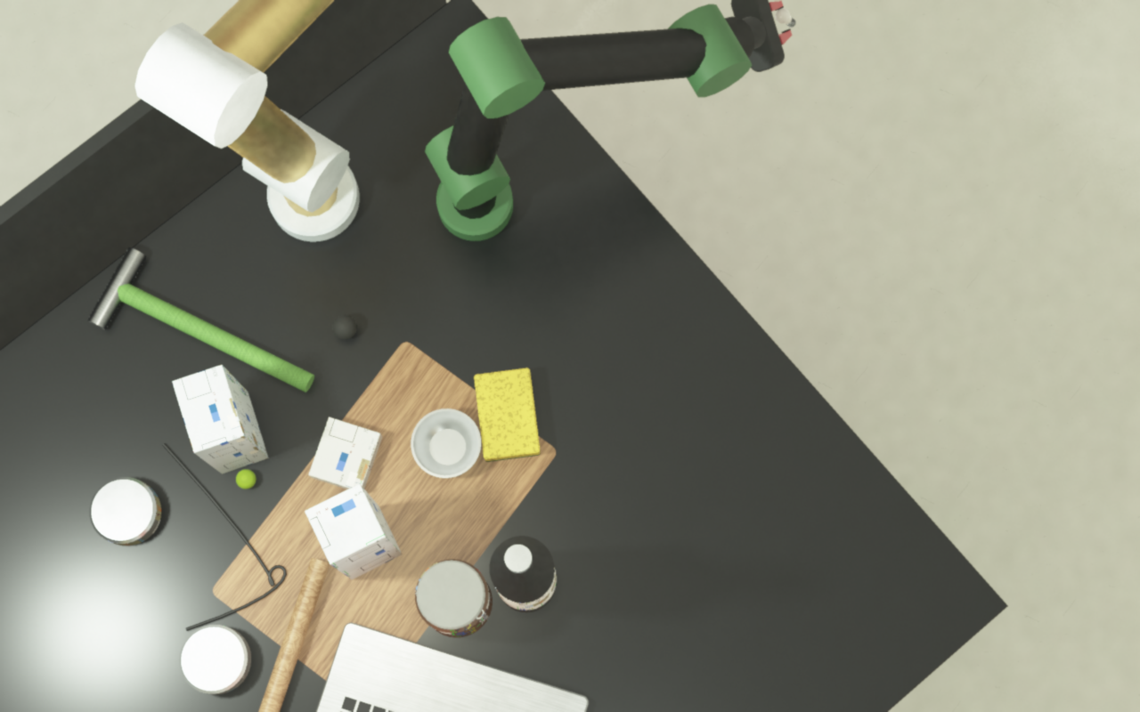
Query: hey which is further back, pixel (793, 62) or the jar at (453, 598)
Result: Pixel (793, 62)
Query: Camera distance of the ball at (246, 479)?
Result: ~228cm
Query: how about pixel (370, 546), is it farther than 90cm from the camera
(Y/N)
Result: Y
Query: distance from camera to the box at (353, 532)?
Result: ~209cm
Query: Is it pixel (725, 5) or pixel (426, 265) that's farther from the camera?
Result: Pixel (725, 5)
